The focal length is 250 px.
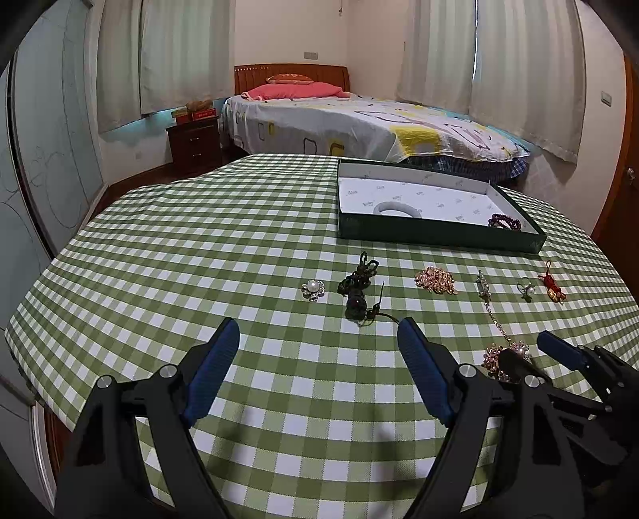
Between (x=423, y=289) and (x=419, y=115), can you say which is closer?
(x=423, y=289)

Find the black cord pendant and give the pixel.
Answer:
(356, 292)

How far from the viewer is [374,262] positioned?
9.55 inches

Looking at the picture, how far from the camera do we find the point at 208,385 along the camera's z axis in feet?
0.245

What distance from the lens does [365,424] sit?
131 millimetres

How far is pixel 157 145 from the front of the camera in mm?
1816

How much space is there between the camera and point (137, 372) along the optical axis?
0.468ft

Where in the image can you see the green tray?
[435,233]

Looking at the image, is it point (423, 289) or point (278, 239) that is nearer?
point (423, 289)

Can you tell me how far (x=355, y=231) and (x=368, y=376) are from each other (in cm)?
16.6

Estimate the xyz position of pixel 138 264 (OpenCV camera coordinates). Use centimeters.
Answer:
(-22.3, 0.8, 24.3)

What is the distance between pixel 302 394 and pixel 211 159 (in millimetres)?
2229

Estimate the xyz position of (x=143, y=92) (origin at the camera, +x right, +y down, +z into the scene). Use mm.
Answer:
(-1533, -1437, 1348)

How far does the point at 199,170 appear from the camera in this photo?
1.910 m

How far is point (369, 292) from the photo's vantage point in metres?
0.225

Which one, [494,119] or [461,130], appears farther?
[494,119]

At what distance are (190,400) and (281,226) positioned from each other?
10.30 inches

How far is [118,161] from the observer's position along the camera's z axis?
1656mm

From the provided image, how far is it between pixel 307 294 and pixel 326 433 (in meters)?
0.122

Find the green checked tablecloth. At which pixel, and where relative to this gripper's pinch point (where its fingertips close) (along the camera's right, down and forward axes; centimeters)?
[167,256], offset (-18.4, -3.7, 12.8)
